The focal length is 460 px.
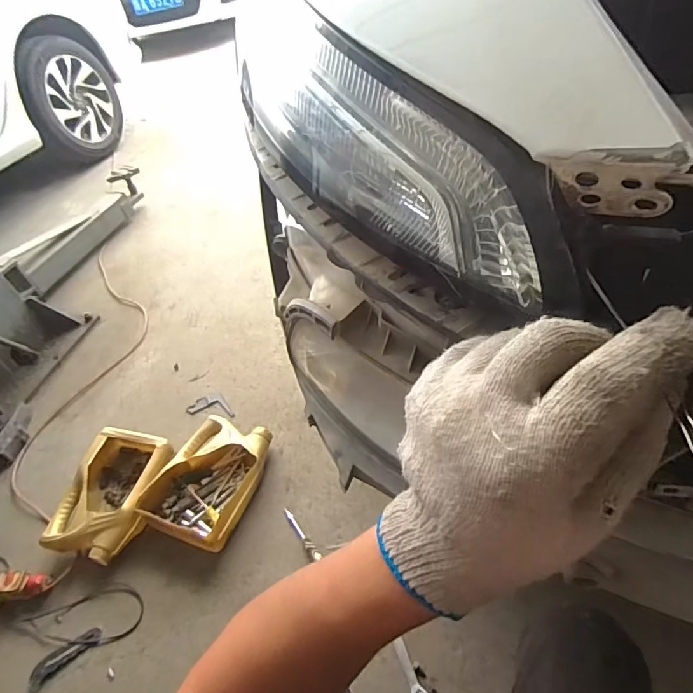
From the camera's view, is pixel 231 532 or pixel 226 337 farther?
pixel 226 337

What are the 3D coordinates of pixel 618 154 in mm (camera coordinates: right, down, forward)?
(103, -72, 174)

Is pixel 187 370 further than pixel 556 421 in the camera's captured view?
Yes

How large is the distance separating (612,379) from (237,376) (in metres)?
1.29

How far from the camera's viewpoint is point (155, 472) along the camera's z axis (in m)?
1.09

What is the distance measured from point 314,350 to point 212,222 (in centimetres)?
177.1

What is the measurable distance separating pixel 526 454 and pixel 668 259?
0.507 ft

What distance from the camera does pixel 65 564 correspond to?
3.420ft

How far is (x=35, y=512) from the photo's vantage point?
113.1cm

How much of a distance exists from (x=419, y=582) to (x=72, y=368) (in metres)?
1.57

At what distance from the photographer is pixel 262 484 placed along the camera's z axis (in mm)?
1121

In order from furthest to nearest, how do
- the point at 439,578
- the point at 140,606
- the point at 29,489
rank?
the point at 29,489 > the point at 140,606 > the point at 439,578

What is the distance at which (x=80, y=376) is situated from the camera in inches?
57.13

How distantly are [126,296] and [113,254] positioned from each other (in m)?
0.39

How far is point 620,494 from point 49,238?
2.15 metres

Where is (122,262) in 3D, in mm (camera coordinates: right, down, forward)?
(-940, -353, 1940)

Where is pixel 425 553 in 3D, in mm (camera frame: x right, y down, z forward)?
(35, 91, 204)

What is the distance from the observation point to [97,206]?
2052 millimetres

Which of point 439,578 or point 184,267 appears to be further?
point 184,267

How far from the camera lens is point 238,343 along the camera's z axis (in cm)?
147.4

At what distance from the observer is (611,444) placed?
0.15 meters

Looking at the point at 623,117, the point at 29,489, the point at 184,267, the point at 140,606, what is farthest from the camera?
the point at 184,267

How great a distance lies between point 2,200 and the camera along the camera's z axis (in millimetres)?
2174
